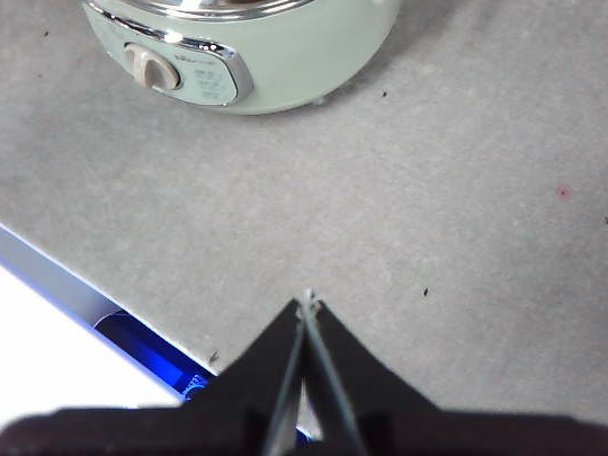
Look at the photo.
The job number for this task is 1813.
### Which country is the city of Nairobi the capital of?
Nairobi is the capital of Kenya.

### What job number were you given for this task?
1813

### How far is the pot at <279, 55> from me, looking through this camera? No need to be exact.
33 cm

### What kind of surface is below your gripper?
A grey, speckled flat surface

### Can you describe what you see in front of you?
I'm looking down at a grey, speckled surface with a few small dark marks and a reddish spot on it. Part of a pale green appliance like an electric pot, with a shiny trim and a knob, is at the top. My dark gripper is at the bottom, and there's a bright white area and a blue glow at the lower left.

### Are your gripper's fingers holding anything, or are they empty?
They look empty.

